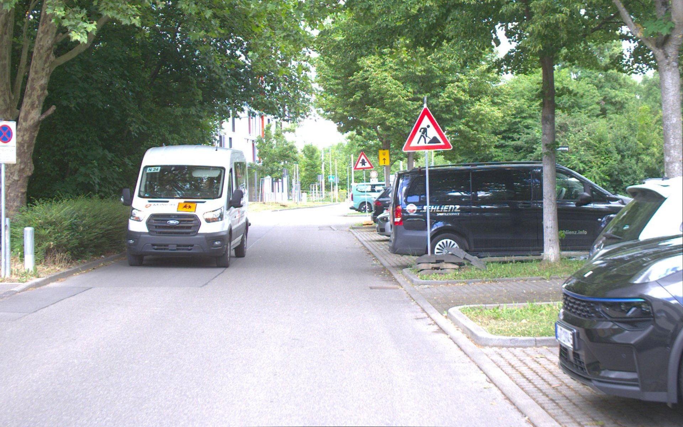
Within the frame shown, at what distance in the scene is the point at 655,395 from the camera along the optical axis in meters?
6.98

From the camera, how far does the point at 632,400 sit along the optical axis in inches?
275

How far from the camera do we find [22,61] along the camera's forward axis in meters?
29.8

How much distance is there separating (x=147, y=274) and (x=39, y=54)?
10.9 meters

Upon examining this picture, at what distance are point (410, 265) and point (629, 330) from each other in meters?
16.4

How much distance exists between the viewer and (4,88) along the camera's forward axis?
26.3 meters

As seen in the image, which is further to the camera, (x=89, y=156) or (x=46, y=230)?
(x=89, y=156)

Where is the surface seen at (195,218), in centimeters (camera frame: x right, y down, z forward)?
(-279, 18, 2370)

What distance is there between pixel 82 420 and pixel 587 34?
39.4ft

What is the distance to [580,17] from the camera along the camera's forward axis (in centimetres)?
1726

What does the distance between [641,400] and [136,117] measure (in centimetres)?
3006

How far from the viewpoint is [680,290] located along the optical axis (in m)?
6.85

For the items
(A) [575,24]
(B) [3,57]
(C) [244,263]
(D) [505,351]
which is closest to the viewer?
(D) [505,351]

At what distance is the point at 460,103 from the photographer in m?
46.7

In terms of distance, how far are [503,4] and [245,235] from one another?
9000 millimetres

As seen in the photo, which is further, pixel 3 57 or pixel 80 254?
pixel 3 57

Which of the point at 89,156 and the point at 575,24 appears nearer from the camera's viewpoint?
the point at 575,24

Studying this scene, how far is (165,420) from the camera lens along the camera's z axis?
812 cm

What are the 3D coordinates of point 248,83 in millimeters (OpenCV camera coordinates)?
(-2787, -3851, 37438)

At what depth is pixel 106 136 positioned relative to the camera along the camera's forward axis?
32330 mm

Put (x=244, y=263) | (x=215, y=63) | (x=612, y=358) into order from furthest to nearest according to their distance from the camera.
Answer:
(x=215, y=63), (x=244, y=263), (x=612, y=358)

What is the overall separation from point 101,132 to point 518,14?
17.2m

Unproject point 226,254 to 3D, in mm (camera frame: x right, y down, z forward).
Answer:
(-2241, 905, 24301)
